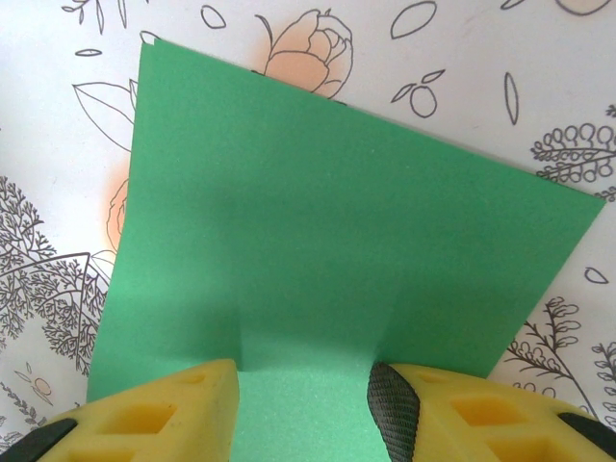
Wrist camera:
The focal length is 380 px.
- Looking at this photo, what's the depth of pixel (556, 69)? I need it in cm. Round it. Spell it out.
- six centimetres
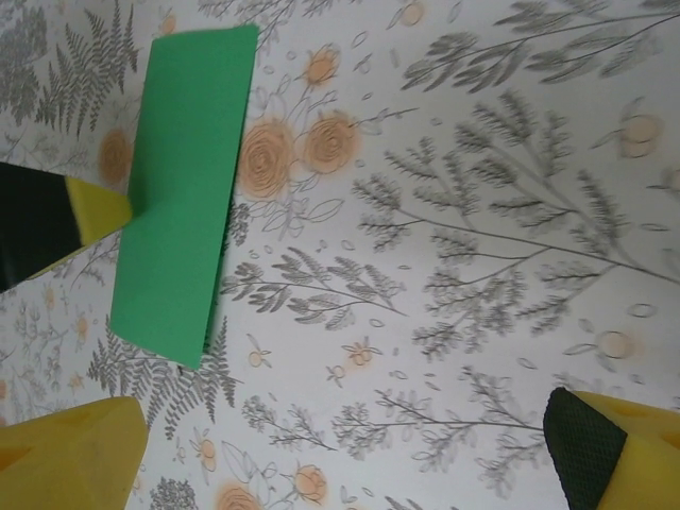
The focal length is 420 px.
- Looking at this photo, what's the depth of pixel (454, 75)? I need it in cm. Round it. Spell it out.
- sixteen centimetres
